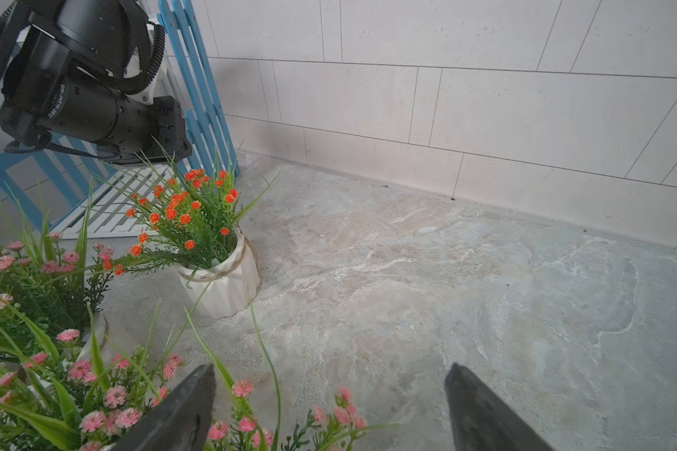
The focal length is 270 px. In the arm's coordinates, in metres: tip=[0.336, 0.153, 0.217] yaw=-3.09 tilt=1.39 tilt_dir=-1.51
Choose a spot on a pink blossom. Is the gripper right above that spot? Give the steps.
Pink blossom: pixel (94, 419)
Spot straight below the gripper: below the picture
Offset right in the picture ≈ -0.130 m
Offset up in the picture ≈ 0.010 m
Picture right, in the arm's axes = (cos(yaw), sin(yaw)) = (cos(-3.09), sin(-3.09)) = (-0.999, -0.052)
Picture up, in the arm's axes = (-sin(yaw), cos(yaw)) = (0.052, -0.999)
Move = offset right × picture right + offset up × picture up = -0.130 × (-0.999, -0.052) + 0.010 × (0.052, -0.999) = (0.130, -0.003) m
Goal = tip + move = (0.336, 0.153) + (0.130, -0.003) = (0.466, 0.150) m
Length of the move = √(0.130² + (-0.003)²) = 0.130 m
Lined up (within 0.02 m)? 0.130 ≥ 0.02, so no
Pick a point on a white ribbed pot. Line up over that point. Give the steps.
White ribbed pot: pixel (232, 279)
Spot straight below the gripper: below the picture
Offset right in the picture ≈ -0.132 m
Offset up in the picture ≈ 0.179 m
Picture right, in the arm's axes = (cos(yaw), sin(yaw)) = (cos(-3.09), sin(-3.09)) = (-0.999, -0.052)
Picture up, in the arm's axes = (-sin(yaw), cos(yaw)) = (0.052, -0.999)
Move = offset right × picture right + offset up × picture up = -0.132 × (-0.999, -0.052) + 0.179 × (0.052, -0.999) = (0.141, -0.172) m
Goal = tip + move = (0.336, 0.153) + (0.141, -0.172) = (0.477, -0.019) m
Length of the move = √(0.141² + (-0.172)²) = 0.222 m
Lined up already (within 0.02 m)? 0.222 ≥ 0.02, so no
